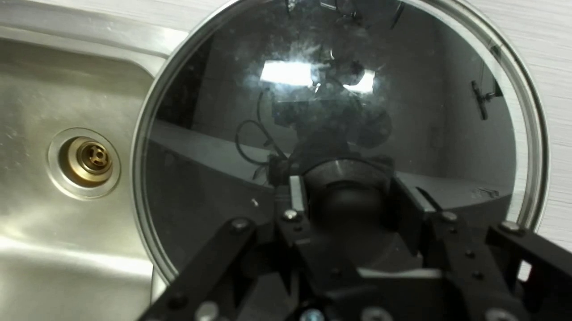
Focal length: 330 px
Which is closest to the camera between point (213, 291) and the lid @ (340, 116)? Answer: point (213, 291)
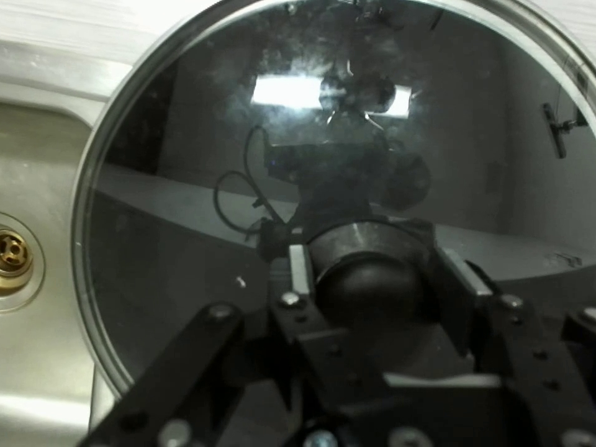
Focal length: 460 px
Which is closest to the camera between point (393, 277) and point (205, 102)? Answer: point (393, 277)
